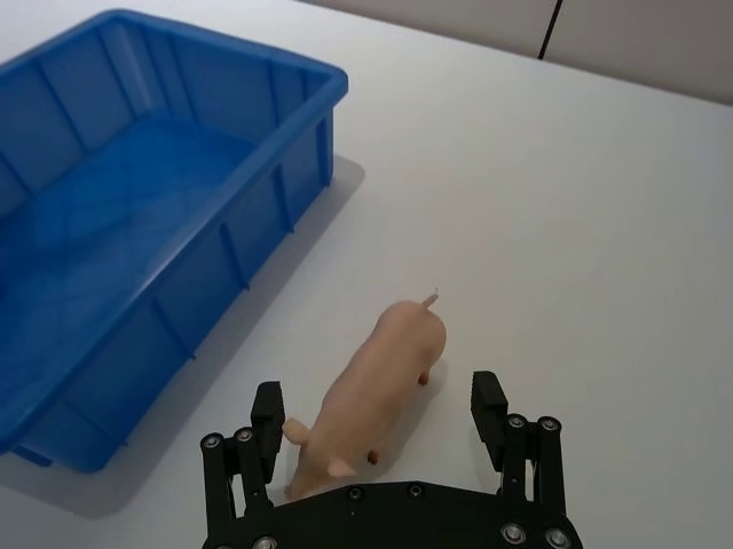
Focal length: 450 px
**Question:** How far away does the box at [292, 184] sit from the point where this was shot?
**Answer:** around 252 mm

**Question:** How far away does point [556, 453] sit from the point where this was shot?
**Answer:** around 139 mm

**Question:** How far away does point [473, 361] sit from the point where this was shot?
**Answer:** around 225 mm

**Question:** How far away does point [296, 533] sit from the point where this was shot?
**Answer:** around 101 mm

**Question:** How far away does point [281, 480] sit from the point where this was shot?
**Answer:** around 190 mm

